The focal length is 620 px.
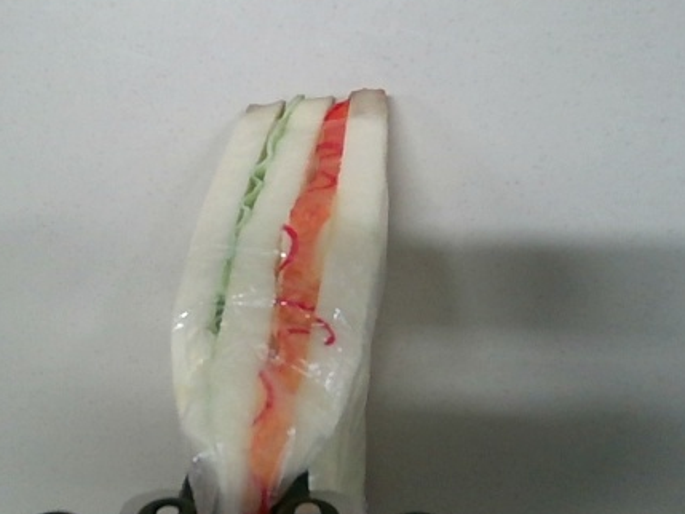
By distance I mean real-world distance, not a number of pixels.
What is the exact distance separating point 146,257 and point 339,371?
0.113 metres

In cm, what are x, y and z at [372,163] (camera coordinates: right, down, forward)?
(0.8, -2.4, 16.2)

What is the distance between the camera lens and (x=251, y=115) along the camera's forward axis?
0.189m

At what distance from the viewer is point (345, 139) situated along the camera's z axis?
167 millimetres

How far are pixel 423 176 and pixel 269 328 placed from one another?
0.091 metres

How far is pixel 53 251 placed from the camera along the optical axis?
0.722ft

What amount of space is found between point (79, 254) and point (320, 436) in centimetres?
13.7

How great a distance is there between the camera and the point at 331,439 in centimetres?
12.6

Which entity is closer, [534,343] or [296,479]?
[296,479]

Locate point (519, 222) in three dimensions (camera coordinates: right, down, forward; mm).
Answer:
(56, -11, 201)

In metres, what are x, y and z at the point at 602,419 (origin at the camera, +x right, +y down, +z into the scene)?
(0.087, 0.054, 0.211)

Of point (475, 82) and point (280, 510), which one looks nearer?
point (280, 510)

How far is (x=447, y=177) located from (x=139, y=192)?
4.12 inches

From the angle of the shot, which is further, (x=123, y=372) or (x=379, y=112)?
(x=123, y=372)

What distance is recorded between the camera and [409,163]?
20.0 centimetres

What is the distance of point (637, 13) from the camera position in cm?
18.5

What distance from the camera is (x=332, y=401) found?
127mm

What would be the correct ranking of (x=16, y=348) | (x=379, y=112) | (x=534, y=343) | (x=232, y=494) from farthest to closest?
(x=16, y=348), (x=534, y=343), (x=379, y=112), (x=232, y=494)

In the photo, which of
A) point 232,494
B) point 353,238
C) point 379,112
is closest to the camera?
point 232,494

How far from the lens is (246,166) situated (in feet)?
0.540

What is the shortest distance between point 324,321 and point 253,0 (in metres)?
0.116

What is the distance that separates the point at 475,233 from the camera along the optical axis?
20.3 centimetres

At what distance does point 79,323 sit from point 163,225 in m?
0.052
